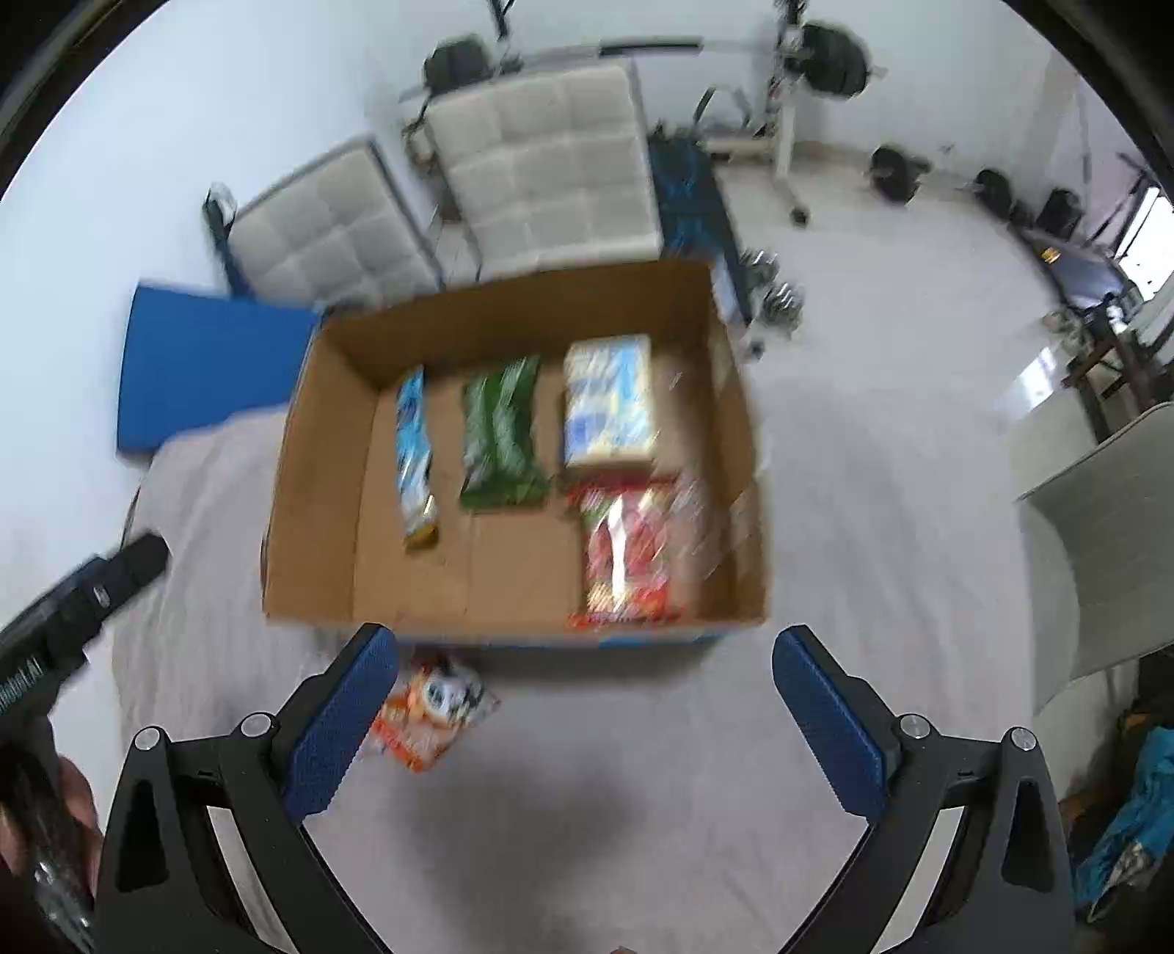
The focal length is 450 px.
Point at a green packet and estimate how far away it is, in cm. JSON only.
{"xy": [503, 475], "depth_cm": 35.3}
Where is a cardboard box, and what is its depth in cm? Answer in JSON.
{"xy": [503, 577], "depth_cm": 35.4}
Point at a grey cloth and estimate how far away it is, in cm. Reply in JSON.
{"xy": [642, 800], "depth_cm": 28.5}
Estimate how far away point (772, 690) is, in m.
0.296
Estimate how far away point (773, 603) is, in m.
0.315
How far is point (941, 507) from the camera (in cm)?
31.1
